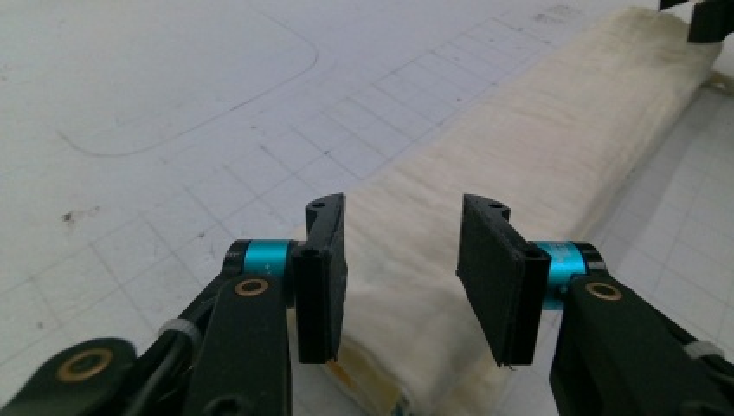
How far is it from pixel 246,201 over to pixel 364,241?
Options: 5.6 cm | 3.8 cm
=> 5.6 cm
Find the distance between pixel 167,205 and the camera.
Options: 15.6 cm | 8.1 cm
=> 15.6 cm
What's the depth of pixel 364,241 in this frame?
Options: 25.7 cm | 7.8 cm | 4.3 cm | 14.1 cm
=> 14.1 cm
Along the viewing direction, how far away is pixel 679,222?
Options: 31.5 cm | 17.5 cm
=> 17.5 cm
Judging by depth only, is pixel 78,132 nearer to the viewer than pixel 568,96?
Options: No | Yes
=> Yes
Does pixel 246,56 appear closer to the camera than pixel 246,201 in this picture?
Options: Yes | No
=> No
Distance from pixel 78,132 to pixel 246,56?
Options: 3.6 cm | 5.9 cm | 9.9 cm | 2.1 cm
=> 9.9 cm
